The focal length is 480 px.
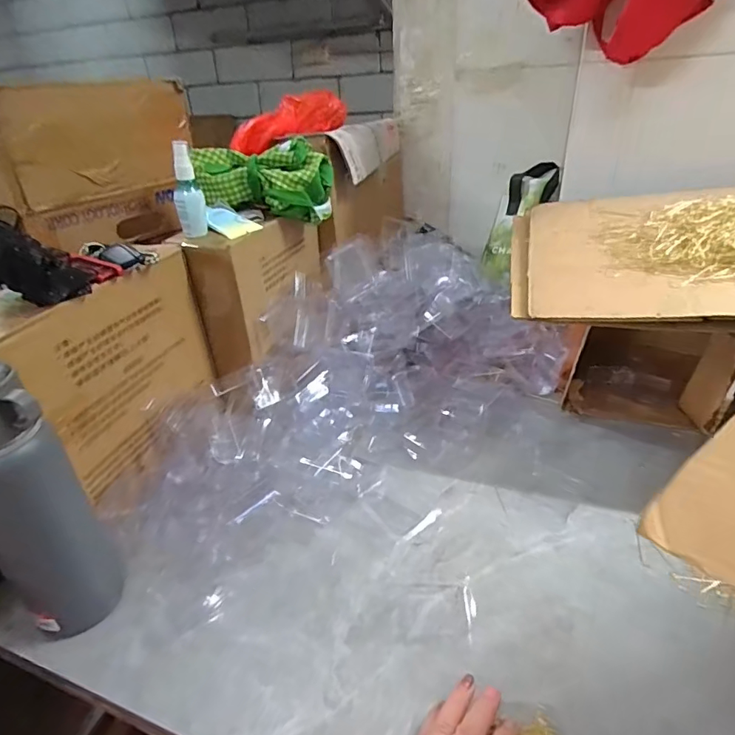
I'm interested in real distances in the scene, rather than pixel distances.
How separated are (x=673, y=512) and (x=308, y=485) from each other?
0.402 metres

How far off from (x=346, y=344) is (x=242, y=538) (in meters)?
0.321

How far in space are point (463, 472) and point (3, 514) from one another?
494mm

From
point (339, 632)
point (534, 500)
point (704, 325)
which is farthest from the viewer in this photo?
point (534, 500)

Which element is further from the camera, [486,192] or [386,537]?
[486,192]

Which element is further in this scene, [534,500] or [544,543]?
[534,500]

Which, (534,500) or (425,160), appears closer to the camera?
(534,500)

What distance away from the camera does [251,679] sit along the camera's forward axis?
42.4cm

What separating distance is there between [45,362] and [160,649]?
297mm

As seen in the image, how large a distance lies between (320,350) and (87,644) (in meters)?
0.434

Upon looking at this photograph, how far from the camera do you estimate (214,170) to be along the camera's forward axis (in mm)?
745

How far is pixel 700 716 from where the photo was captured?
384 mm

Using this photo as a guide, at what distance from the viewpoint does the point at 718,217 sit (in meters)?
0.601

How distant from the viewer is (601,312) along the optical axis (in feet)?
1.767

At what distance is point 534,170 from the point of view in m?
1.024

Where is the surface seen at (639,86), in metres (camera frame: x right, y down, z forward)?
(0.456, -0.472, 0.814)

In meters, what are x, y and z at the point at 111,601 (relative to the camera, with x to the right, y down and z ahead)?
(-0.262, 0.240, 0.489)

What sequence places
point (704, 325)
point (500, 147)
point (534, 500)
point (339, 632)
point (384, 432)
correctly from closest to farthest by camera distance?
point (339, 632)
point (704, 325)
point (534, 500)
point (384, 432)
point (500, 147)

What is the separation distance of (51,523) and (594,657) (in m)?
0.501

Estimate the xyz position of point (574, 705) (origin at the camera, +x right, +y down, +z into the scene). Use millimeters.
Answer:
(171, 278, 395)

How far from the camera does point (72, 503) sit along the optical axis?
0.442m

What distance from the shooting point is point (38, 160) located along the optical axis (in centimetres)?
64.7

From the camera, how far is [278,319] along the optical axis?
0.782 m
